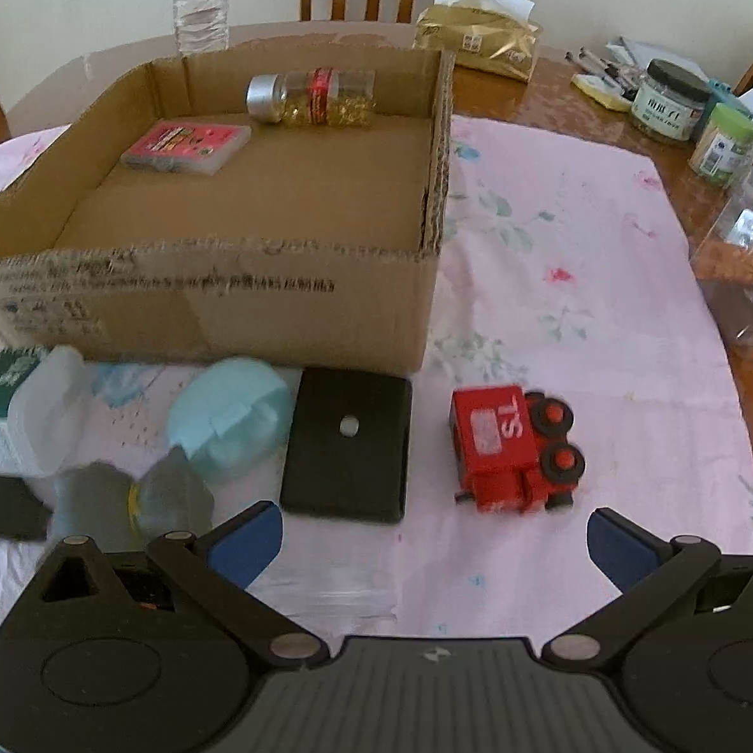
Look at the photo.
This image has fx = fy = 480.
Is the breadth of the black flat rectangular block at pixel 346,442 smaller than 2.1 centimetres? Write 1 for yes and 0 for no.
0
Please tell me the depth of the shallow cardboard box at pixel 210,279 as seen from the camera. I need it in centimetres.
approximately 15.7 centimetres
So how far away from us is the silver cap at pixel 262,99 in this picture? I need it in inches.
approximately 10.6 inches
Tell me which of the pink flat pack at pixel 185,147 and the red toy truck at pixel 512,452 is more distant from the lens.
the pink flat pack
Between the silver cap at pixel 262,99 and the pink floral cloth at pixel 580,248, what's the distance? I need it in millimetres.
approximately 243 millimetres
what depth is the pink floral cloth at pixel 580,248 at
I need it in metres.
approximately 0.284 metres
